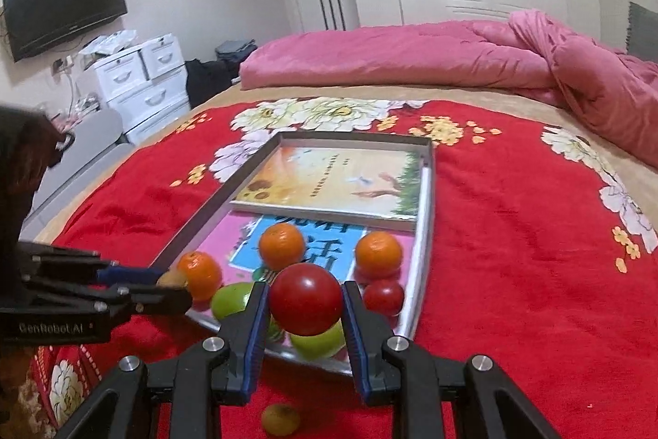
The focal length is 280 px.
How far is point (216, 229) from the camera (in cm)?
30.6
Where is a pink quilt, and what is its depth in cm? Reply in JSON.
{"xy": [373, 58], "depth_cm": 63.6}
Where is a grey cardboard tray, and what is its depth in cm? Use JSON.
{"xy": [200, 225], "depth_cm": 29.1}
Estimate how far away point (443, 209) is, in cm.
26.5
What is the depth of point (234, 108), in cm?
60.6
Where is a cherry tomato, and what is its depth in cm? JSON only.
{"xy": [306, 298], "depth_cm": 10.5}
